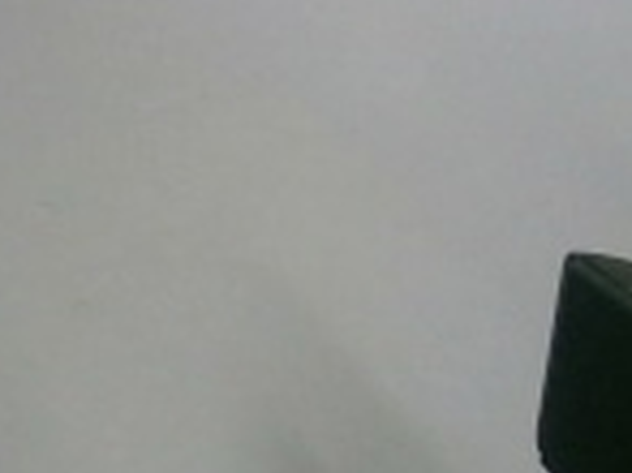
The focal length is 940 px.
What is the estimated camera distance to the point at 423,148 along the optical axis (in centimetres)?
22.0

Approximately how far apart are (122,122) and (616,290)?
0.162m

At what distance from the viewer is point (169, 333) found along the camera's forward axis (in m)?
0.193

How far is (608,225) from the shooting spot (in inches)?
7.92

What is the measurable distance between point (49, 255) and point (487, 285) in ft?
0.317

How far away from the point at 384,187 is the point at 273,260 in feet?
0.100

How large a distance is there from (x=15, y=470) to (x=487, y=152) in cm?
12.3

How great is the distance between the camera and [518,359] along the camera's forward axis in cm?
18.3

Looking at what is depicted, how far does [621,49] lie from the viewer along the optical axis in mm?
233

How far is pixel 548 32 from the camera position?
24.0cm

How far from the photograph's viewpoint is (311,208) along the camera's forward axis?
0.211 m

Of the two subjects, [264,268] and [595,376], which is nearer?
[595,376]

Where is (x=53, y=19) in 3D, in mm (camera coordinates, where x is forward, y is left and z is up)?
(266, 75, 62)

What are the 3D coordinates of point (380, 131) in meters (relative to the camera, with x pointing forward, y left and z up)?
(0.224, -0.014, 0.024)

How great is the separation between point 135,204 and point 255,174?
29 millimetres

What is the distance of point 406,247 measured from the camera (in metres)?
0.202

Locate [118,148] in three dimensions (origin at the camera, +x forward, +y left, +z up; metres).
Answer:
(0.230, 0.049, 0.022)

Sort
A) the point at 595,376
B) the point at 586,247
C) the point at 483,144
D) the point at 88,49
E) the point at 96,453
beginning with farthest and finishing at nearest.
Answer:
the point at 88,49 → the point at 483,144 → the point at 586,247 → the point at 96,453 → the point at 595,376

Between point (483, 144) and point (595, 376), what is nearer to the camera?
point (595, 376)

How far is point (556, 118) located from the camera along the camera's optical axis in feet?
0.727

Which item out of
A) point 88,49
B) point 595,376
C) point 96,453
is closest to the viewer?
point 595,376

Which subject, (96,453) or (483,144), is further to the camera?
(483,144)

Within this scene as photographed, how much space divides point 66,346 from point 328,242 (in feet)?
0.198
